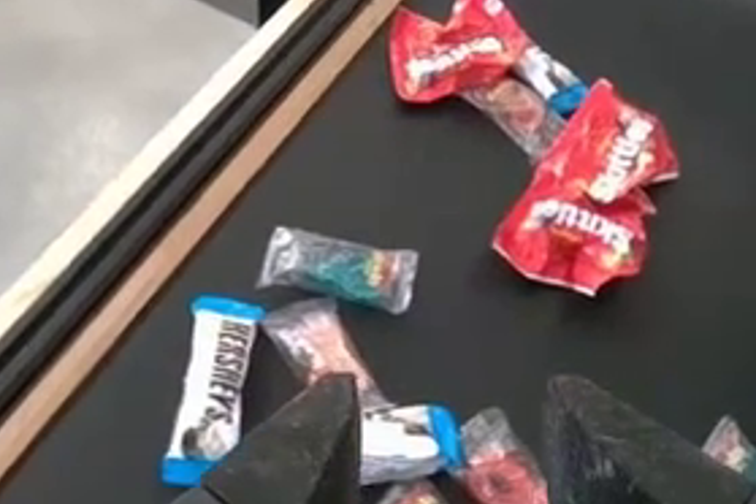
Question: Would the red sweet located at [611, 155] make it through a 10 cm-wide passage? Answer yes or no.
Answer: Yes

